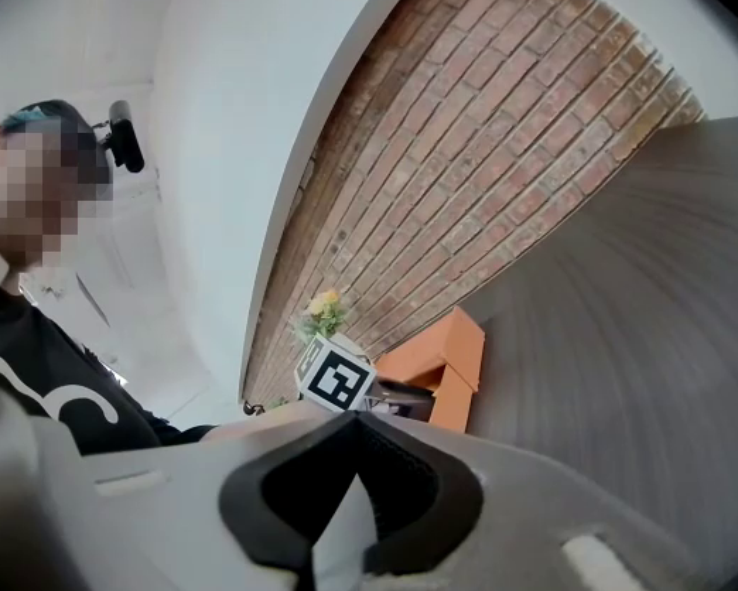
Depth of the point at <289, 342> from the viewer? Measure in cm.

138.0 cm

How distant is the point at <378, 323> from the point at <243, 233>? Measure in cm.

71.4 cm

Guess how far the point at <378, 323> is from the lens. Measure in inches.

34.7 in

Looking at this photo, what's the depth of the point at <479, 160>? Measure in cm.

46.5 cm

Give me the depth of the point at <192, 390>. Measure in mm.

3246 mm

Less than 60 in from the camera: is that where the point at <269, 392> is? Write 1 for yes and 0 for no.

0

